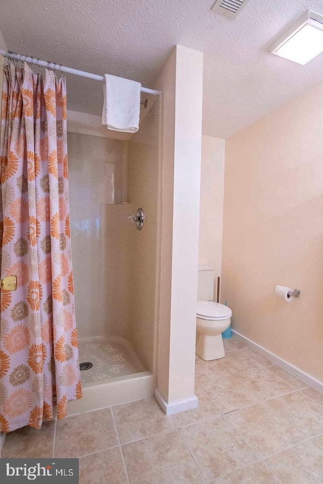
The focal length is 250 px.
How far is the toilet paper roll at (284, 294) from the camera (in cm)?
207.4
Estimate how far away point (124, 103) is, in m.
1.57
